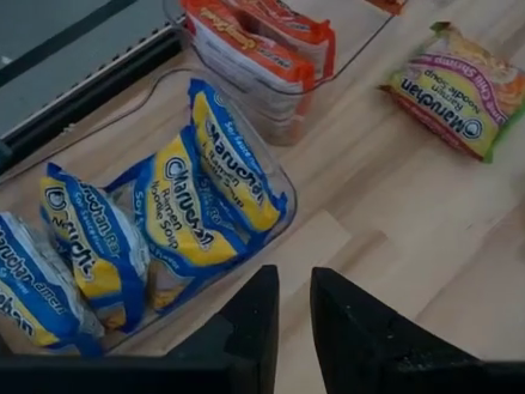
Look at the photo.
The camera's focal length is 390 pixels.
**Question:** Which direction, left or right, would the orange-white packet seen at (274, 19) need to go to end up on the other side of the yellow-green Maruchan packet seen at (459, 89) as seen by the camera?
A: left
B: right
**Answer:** B

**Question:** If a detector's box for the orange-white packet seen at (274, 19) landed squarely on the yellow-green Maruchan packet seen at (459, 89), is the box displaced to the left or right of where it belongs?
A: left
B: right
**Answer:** B

